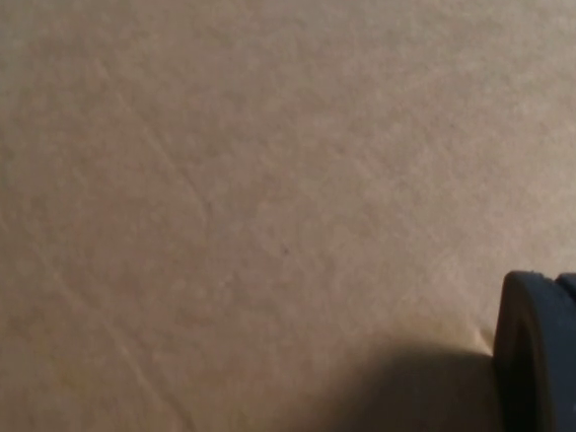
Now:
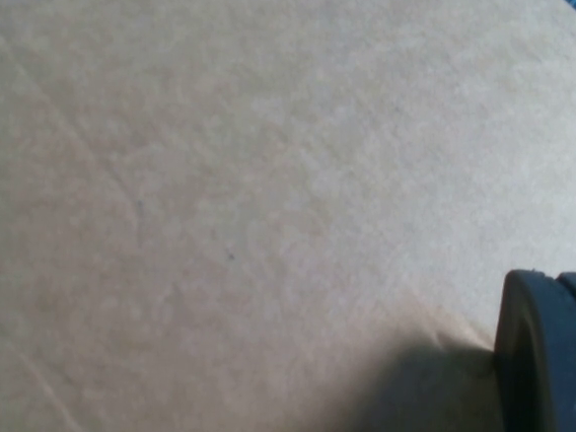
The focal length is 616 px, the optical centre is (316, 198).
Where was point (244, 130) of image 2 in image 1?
[305, 144]
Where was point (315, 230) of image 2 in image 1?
[365, 232]
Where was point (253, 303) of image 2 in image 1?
[303, 292]
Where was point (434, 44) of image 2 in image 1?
[494, 66]
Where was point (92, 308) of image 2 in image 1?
[165, 288]
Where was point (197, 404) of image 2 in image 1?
[248, 373]
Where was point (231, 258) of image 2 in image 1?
[286, 252]
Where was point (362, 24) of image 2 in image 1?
[422, 51]
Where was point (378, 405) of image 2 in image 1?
[417, 389]
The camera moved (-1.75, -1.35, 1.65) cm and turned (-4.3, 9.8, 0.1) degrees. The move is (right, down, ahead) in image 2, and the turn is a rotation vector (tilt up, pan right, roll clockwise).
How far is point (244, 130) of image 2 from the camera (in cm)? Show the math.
Match in image 1: (305, 144)
Lens distortion: small
With the camera's turn undone = (305, 144) rotated by (4.3, -9.8, -0.1) degrees = (197, 96)
Disparity in x = 197 - 244 = -47 px
Pixels from centre = 197 - 316 = -119 px
Depth = (focal length * move right - pixels from centre * move ahead) / disparity = (616 * (-1.75) - (-119) * 1.65) / (-47) = (-1078 - (-196.35)) / (-47) = -881.65 / (-47) = 18.8 cm
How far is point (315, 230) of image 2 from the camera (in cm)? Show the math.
Match in image 1: (365, 232)
Lens distortion: small
With the camera's turn undone = (365, 232) rotated by (4.3, -9.8, -0.1) degrees = (259, 186)
Disparity in x = 259 - 315 = -56 px
Pixels from centre = 259 - 316 = -57 px
Depth = (focal length * move right - pixels from centre * move ahead) / disparity = (616 * (-1.75) - (-57) * 1.65) / (-56) = (-1078 - (-94.05)) / (-56) = -983.95 / (-56) = 17.6 cm
